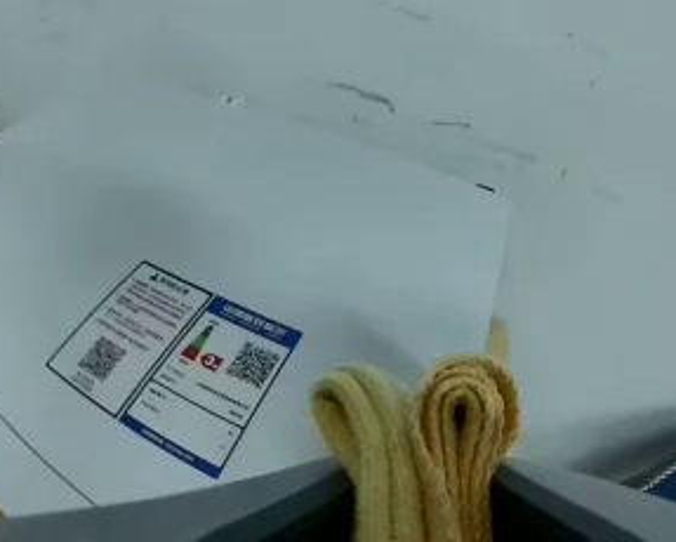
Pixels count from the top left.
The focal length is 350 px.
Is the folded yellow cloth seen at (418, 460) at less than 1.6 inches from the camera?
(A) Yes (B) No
B
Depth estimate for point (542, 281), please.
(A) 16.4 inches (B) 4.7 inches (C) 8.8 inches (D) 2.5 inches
A
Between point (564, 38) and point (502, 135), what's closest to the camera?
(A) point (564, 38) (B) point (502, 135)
A
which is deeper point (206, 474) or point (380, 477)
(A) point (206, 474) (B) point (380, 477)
A
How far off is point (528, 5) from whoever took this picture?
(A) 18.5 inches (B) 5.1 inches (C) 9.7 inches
C
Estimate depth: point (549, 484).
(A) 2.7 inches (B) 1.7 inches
A
